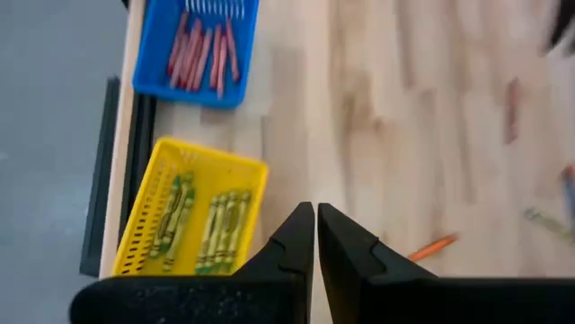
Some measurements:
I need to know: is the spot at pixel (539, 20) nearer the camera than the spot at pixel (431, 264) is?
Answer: no
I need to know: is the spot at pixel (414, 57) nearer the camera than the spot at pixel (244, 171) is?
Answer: no
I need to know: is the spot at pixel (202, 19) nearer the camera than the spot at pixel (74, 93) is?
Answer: yes
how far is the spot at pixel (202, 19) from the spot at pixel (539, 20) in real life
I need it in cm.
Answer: 50.2 centimetres
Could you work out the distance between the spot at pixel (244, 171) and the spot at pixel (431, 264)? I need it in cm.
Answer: 25.0 centimetres
